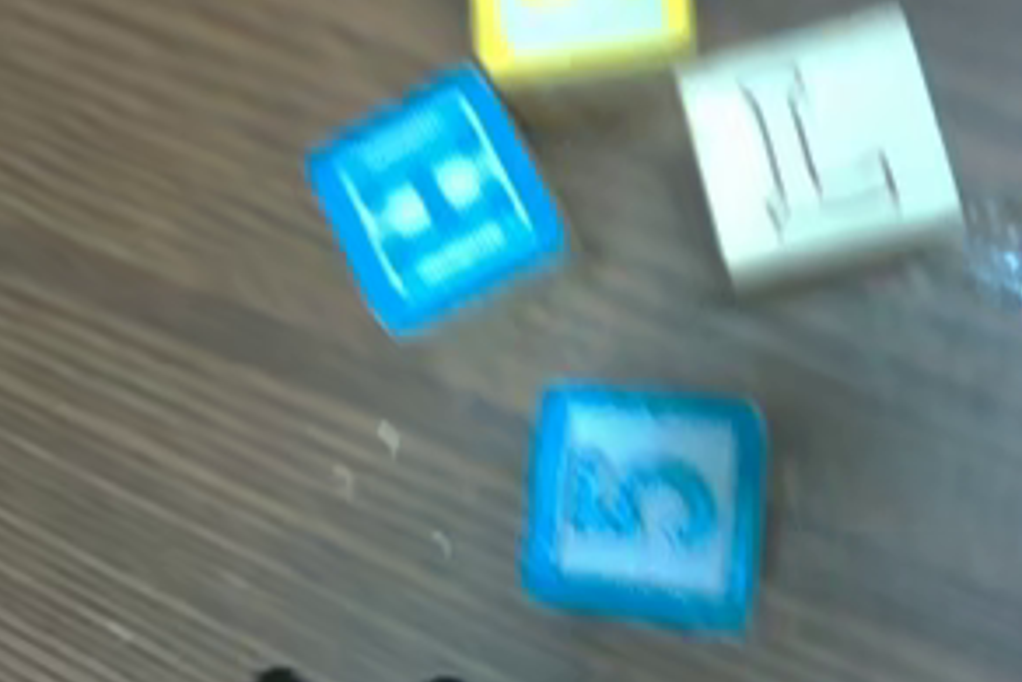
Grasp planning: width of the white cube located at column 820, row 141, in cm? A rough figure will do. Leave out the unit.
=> 3
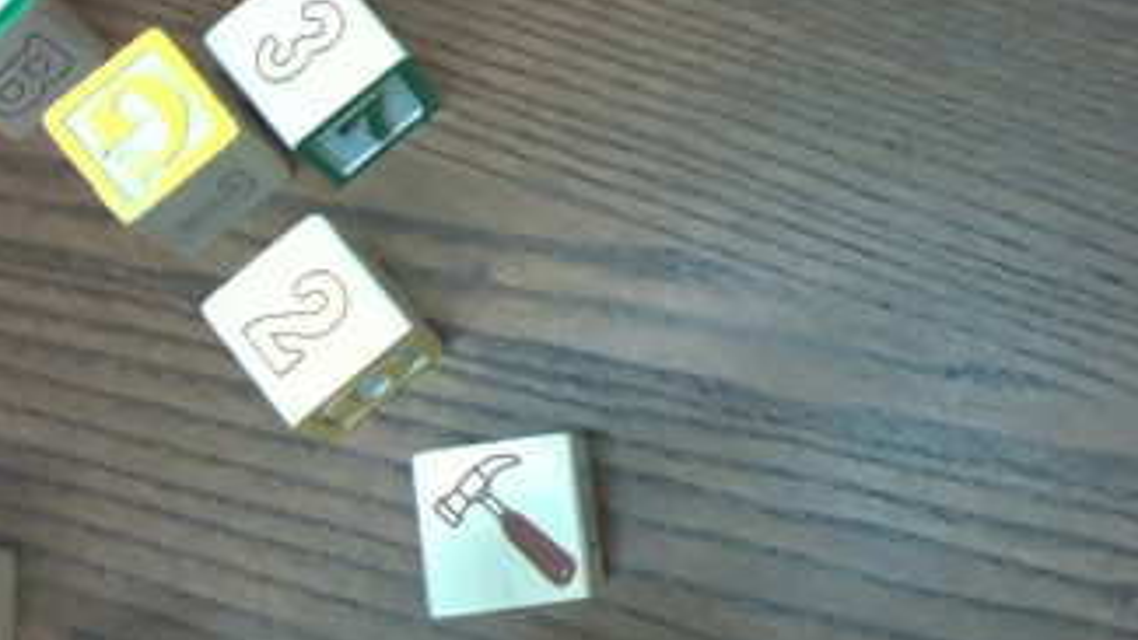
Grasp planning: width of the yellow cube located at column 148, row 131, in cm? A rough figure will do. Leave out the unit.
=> 4
